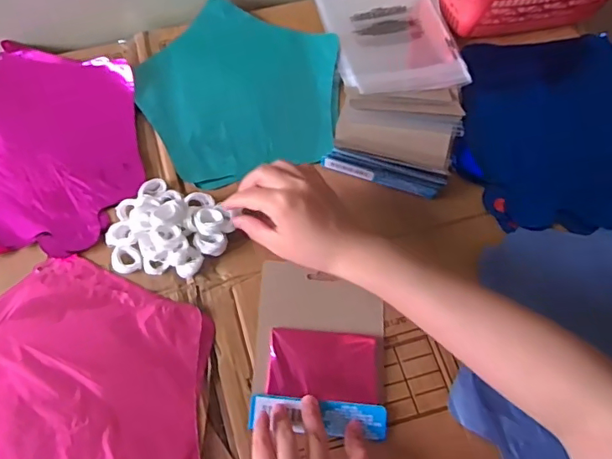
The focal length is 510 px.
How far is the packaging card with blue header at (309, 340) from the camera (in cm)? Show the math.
Edges: (332, 277), (332, 438)
True size ≈ 14.4 cm
Size in pixels = 438 − 277 = 161 px
Distance from the camera = focal length × true size / size in pixels = 510 × 14.4 / 161 = 45.6 cm
